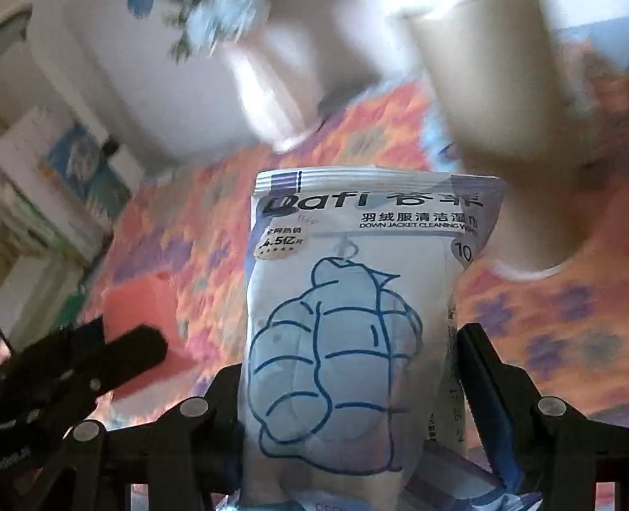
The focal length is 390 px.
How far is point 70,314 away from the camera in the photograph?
54.7 centimetres

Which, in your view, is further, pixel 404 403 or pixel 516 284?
pixel 516 284

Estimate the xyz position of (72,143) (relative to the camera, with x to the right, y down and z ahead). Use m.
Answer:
(-0.472, -0.201, 0.610)

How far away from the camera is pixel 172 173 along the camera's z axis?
63.2 centimetres

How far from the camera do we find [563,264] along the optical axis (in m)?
0.20

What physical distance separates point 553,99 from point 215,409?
0.550 ft

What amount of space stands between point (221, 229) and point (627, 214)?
1.315 ft

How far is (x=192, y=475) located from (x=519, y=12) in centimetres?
16.7

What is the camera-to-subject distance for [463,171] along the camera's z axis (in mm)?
186

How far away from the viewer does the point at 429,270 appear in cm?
9.1

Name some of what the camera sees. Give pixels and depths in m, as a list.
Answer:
- red pack (139, 309): 0.171 m

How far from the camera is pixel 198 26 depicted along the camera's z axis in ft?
1.22

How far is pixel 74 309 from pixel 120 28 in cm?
46.6

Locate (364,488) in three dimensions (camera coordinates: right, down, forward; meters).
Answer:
(0.009, 0.048, 0.068)

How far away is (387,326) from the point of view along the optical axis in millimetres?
84

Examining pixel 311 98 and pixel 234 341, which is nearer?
pixel 234 341

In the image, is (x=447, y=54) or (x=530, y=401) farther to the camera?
(x=447, y=54)

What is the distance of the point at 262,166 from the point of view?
495mm
